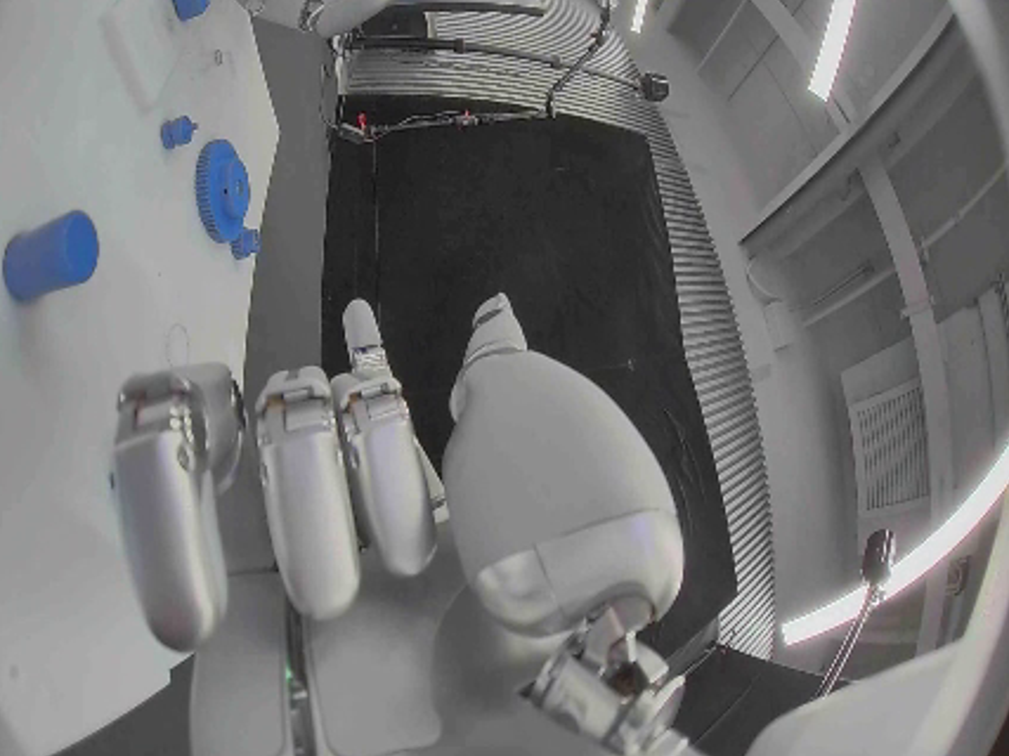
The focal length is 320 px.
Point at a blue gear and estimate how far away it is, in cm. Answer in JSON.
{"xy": [220, 178], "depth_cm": 17.6}
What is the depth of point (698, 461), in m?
1.002
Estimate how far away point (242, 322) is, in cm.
24.3
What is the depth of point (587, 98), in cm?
137.8
